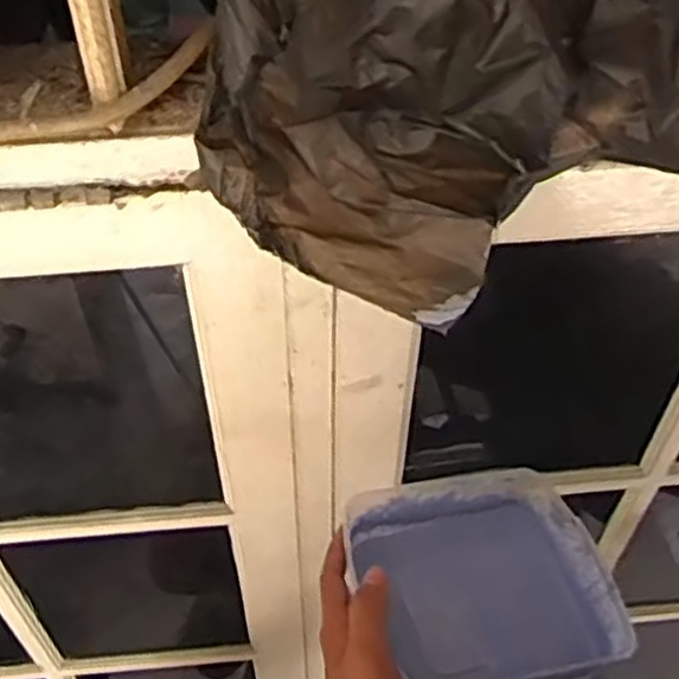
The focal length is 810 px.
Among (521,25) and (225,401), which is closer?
(521,25)

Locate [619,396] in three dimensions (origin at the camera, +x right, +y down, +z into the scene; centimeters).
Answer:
(35.6, 7.3, 104.7)

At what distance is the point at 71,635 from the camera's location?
1.641 metres

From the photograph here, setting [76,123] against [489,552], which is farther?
[489,552]

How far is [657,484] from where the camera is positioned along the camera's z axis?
784 millimetres

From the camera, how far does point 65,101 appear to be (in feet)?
1.484

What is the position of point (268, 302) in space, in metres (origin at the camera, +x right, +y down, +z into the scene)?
(-0.049, -0.025, 0.552)

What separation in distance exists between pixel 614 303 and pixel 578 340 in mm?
64

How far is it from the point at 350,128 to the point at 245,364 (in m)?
0.226

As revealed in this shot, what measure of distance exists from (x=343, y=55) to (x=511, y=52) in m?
0.086

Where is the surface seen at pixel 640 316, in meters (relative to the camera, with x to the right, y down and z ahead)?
(0.372, -0.028, 1.019)

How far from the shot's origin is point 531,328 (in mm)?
1073

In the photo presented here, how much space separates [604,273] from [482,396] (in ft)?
0.734

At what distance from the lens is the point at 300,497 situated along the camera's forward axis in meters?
0.741

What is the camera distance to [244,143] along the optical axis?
405 millimetres

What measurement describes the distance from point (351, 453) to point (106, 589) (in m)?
1.201

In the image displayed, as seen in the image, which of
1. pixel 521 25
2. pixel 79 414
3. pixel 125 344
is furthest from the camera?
pixel 79 414

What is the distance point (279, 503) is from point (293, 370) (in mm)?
186

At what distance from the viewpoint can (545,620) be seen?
1.990 ft

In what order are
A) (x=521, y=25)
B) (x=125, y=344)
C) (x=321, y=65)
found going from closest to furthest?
(x=521, y=25), (x=321, y=65), (x=125, y=344)

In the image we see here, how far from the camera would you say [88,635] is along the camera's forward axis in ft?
5.462

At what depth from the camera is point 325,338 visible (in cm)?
58.6

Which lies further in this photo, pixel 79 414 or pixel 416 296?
pixel 79 414
